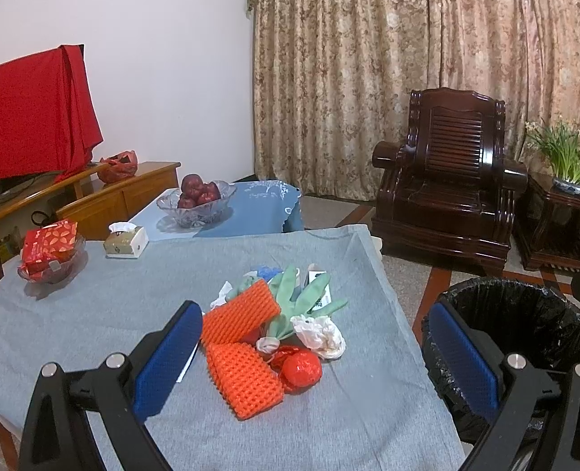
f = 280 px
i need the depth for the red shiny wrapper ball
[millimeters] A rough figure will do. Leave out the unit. 315
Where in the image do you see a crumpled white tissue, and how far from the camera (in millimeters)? (319,332), 339 mm
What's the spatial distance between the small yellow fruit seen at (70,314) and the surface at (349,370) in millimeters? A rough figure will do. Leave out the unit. not in the image
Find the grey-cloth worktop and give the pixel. (144,292)
